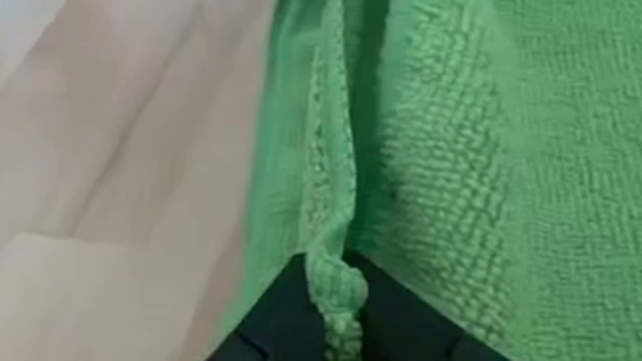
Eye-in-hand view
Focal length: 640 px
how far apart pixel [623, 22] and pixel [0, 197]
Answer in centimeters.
19.9
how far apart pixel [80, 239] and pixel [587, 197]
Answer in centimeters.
13.8
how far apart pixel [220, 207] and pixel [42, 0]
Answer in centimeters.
16.2
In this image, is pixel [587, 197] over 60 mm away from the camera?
yes
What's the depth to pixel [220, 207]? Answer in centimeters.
18.3
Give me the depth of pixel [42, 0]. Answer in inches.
10.9
